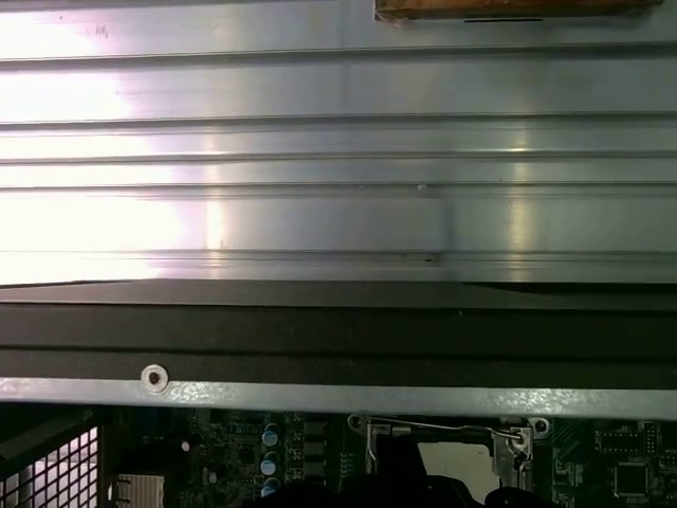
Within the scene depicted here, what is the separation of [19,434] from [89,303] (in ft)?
0.291

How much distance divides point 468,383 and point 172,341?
5.2 centimetres

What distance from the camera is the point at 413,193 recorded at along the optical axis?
0.842 feet

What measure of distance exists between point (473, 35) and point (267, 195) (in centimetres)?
15.4

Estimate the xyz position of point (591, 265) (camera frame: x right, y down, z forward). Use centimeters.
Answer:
(15.2, 0.4, 25.1)

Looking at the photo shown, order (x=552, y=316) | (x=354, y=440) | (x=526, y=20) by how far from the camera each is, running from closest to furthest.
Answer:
1. (x=552, y=316)
2. (x=354, y=440)
3. (x=526, y=20)

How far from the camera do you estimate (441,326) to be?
72mm

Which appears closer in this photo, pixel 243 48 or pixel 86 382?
pixel 86 382

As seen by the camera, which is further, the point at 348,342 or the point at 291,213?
the point at 291,213

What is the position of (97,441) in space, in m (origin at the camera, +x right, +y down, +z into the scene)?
(-0.110, 0.084, 0.190)

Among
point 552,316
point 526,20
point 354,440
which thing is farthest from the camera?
point 526,20

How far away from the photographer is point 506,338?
0.234 feet

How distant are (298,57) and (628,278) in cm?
23.8

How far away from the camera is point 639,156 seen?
0.804 ft

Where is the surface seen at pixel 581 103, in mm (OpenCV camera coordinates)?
(142, -91, 244)

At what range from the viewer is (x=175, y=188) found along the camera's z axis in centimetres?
26.4

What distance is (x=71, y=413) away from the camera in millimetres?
152

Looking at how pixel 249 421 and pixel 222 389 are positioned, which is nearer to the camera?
pixel 222 389

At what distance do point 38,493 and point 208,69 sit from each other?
22.8cm

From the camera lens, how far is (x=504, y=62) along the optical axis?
0.245m

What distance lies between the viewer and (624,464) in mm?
211

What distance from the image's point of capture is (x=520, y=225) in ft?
0.831

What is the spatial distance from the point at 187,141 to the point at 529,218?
0.214 meters
